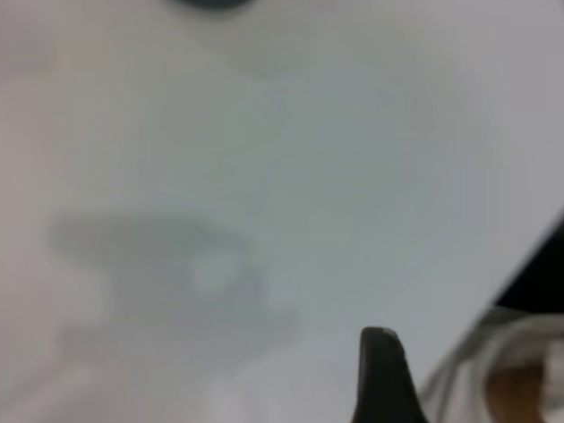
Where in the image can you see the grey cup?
[209, 2]

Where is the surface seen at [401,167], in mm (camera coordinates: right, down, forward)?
(100, -37, 459)

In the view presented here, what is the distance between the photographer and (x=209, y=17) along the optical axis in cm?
39.7

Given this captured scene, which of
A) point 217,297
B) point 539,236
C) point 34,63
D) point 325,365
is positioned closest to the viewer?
point 34,63

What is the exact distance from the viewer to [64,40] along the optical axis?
0.357m

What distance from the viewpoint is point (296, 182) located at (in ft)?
1.377

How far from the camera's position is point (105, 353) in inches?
14.19

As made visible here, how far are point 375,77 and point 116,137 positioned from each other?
21.5 centimetres

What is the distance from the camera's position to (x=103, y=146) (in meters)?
0.364

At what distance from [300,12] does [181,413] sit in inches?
12.25

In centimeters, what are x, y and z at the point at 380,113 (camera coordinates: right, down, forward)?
(8.2, -8.1, 45.3)

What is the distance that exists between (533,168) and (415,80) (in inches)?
5.87

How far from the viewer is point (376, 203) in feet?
1.469

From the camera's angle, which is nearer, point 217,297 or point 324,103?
point 217,297

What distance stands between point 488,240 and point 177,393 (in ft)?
0.982

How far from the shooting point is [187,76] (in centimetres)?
38.9

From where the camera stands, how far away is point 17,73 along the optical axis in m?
0.345

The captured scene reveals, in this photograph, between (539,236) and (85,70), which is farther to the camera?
(539,236)
